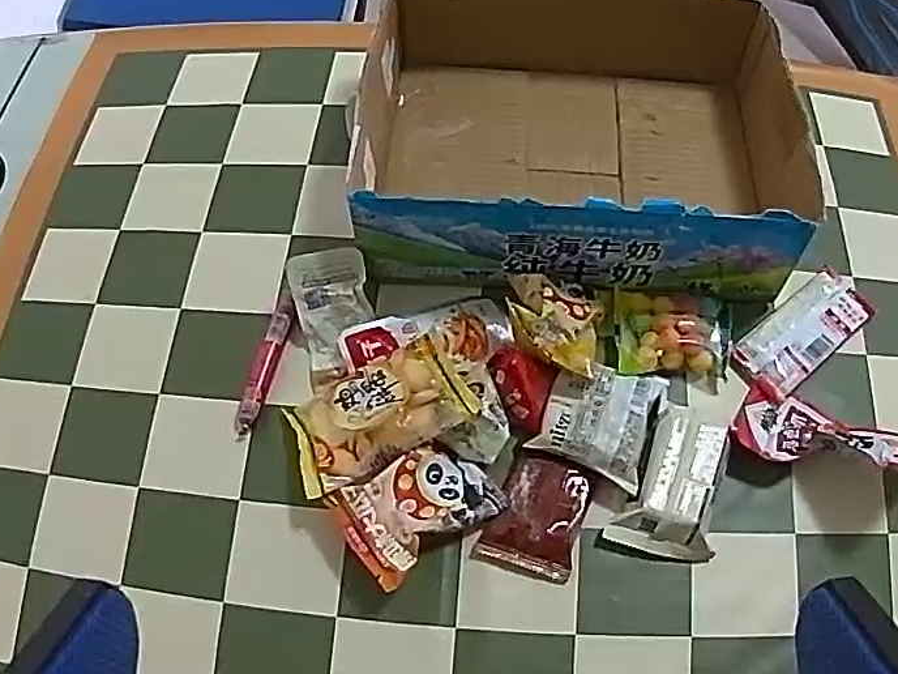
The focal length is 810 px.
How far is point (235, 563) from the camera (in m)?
0.503
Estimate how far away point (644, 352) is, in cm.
55.8
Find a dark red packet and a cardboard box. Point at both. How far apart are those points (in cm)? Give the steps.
Dark red packet: at (535, 537), depth ~ 50.3 cm
Cardboard box: at (586, 131), depth ~ 66.3 cm
Offset in the image plane ~ 31.1 cm
Depth offset = 66.3 - 50.3 = 16.0 cm
Distance = sqrt(offset in the image plane**2 + depth offset**2) = sqrt(31.1**2 + 16.0**2) = 35.0 cm
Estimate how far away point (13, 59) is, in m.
0.743
